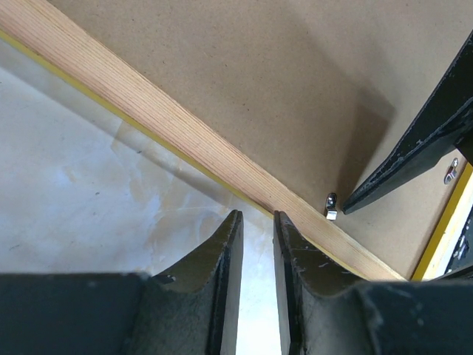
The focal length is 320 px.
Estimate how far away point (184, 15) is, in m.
0.128
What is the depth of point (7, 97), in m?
0.107
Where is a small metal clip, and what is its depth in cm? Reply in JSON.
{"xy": [332, 197], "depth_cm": 18.3}
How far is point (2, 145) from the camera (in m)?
0.108
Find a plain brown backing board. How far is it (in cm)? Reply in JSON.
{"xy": [308, 75], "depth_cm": 16.2}
